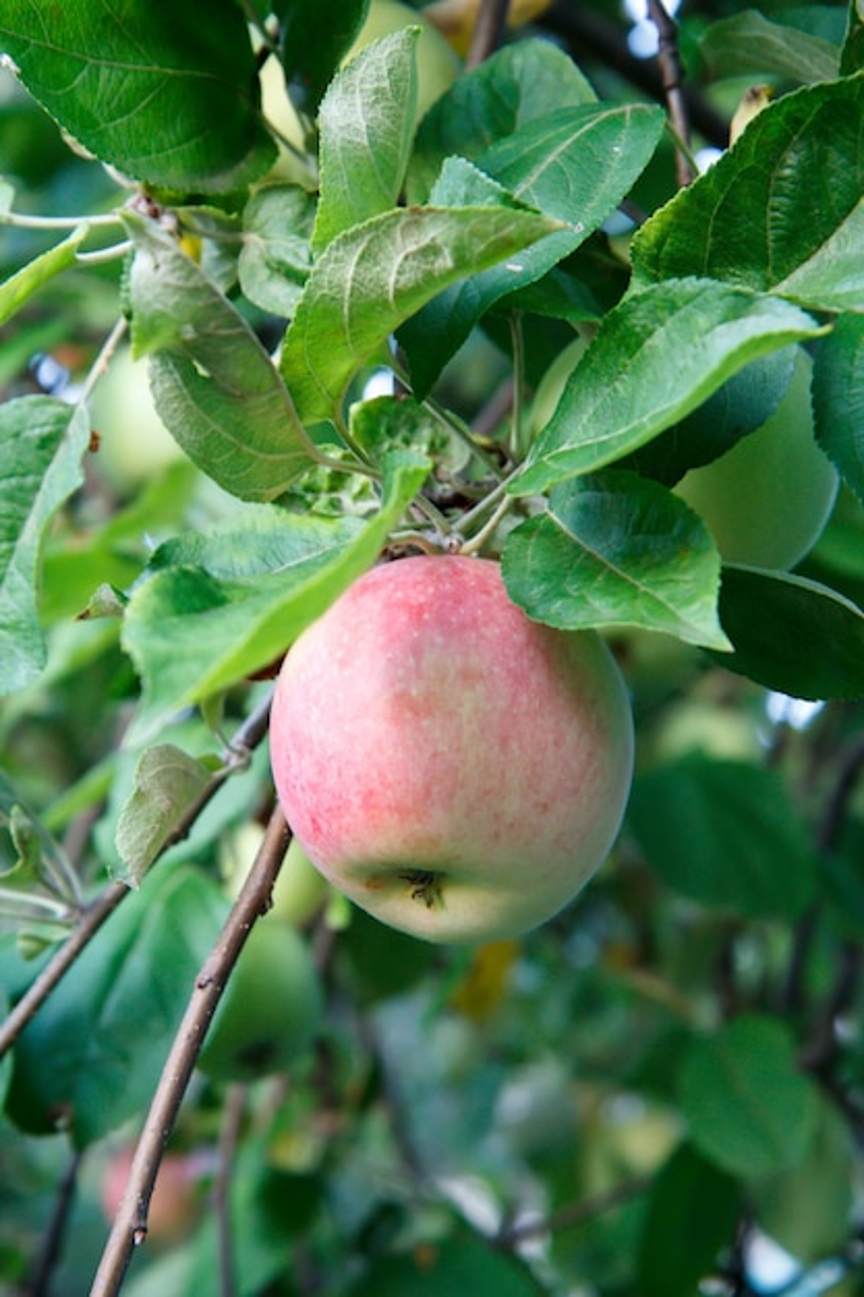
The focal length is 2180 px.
The ripe red apple seen at (450,751) — depth? Reply in plain English.
Answer:
The scene depth at the ripe red apple seen at (450,751) is 43 cm.
The thin twig seen at (187,1059) — depth? Reply in plain English.
Answer:
The scene depth at the thin twig seen at (187,1059) is 46 cm.
The green leaf seen at (247,593) — depth? Reply in plain English.
Answer:
The scene depth at the green leaf seen at (247,593) is 41 cm.
How far should the jaws open to grab the ripe red apple seen at (450,751)? Reply in plain English.
Answer:
The real width of the ripe red apple seen at (450,751) is roughly 7 cm.
